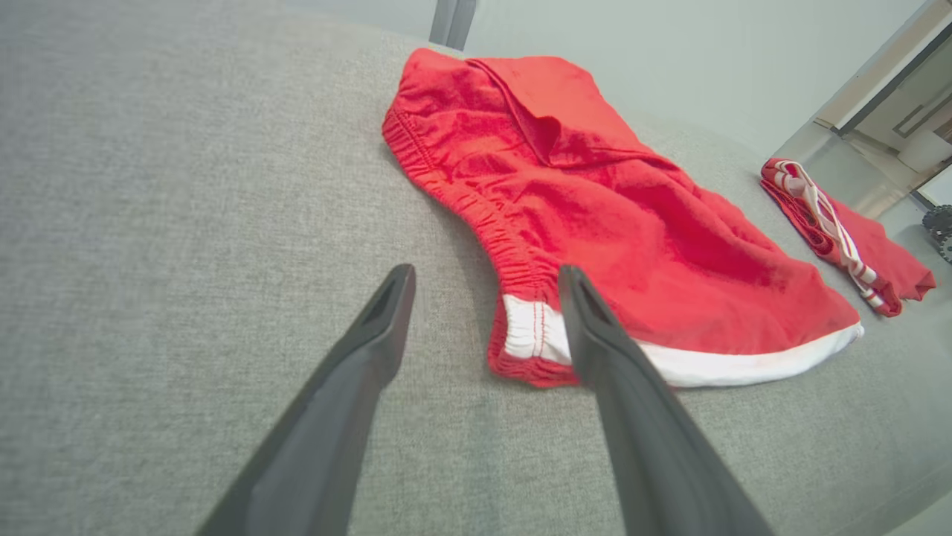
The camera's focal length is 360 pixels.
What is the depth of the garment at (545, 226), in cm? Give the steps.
Real size ≈ 24.4 cm
Edge pixels: (395, 97), (729, 384)
Apparent size = sqrt((729 - 395)^2 + (384 - 97)^2) = 440 px
Depth = focal length * real size / apparent size = 360 * 24.4 / 440 = 20.0 cm
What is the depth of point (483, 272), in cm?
18.1
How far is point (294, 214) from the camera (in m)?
0.162
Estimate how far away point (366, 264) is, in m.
0.161
